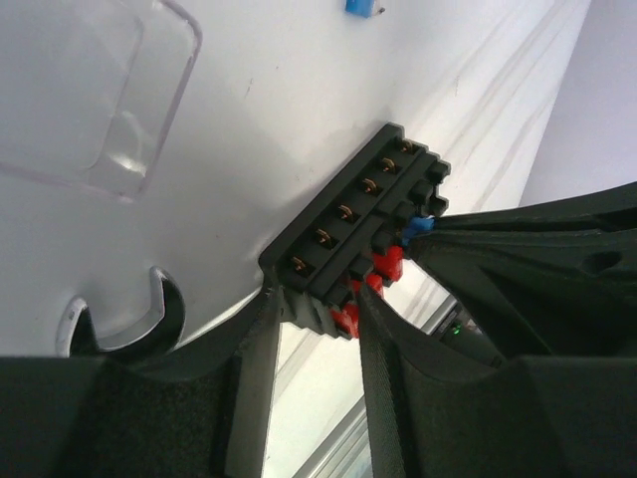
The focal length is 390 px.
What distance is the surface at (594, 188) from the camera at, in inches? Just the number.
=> 22.5
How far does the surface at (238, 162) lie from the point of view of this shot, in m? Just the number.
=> 0.122
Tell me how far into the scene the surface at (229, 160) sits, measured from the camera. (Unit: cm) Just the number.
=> 11.8
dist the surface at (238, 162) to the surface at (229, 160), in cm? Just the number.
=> 0.4
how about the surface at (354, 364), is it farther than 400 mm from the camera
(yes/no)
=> No.
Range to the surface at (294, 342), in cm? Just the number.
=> 19.6
